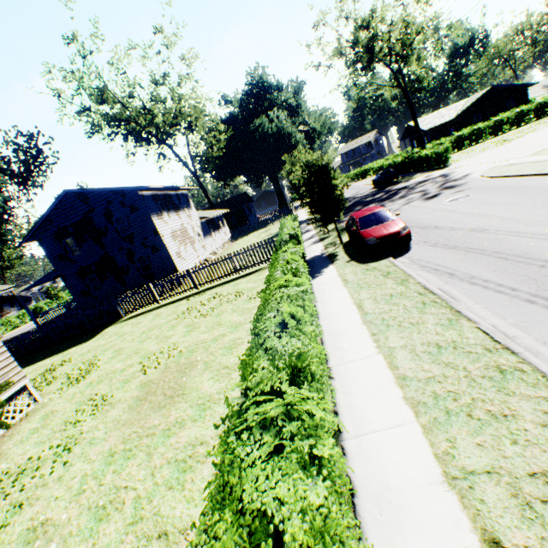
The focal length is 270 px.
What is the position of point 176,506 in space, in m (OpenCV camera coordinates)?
(-1.56, 3.74, 4.41)

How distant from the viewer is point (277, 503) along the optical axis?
6.62ft

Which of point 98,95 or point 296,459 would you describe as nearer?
point 296,459

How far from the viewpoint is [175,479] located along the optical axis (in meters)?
4.91

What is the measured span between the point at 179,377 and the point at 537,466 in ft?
26.2

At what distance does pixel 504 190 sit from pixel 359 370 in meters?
13.7

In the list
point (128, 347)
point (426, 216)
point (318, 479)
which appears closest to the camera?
point (318, 479)

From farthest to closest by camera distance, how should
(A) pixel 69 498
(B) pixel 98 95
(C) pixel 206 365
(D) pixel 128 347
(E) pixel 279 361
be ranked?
(B) pixel 98 95
(D) pixel 128 347
(C) pixel 206 365
(A) pixel 69 498
(E) pixel 279 361

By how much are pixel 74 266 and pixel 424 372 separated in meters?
27.3

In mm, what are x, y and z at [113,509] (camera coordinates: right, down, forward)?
(-2829, 4142, 4828)

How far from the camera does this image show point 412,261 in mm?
9766

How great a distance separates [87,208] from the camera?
2194cm

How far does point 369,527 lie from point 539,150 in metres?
25.8

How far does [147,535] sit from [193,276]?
15.5 m

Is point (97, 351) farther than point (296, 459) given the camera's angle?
Yes

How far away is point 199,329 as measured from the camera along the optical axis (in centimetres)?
1164

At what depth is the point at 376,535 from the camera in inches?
120

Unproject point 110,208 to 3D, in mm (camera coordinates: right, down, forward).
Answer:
(-12985, -5215, 21812)

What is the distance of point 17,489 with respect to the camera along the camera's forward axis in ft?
20.9

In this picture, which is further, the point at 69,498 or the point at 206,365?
the point at 206,365

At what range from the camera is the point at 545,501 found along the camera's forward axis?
2.77 m

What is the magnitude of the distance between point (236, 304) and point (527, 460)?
1079cm

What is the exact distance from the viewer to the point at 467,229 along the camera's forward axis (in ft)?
34.7
